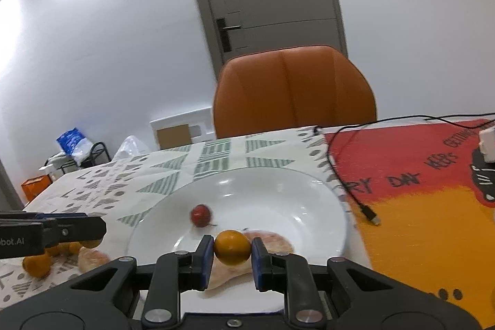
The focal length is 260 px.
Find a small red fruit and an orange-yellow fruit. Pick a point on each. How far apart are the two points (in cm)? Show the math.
Small red fruit: pixel (201, 214), depth ≈ 28.2 cm
Orange-yellow fruit: pixel (231, 245), depth ≈ 12.9 cm
Gap across the image ≈ 3.5 cm
Depth gap = 28.2 − 12.9 = 15.3 cm
Total distance = √(gap across the image² + depth gap²) = √(3.5² + 15.3²) = 15.7 cm
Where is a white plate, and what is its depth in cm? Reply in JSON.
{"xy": [285, 202], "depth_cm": 28.1}
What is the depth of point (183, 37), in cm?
149.6
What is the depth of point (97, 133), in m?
1.876
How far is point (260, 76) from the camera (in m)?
0.720
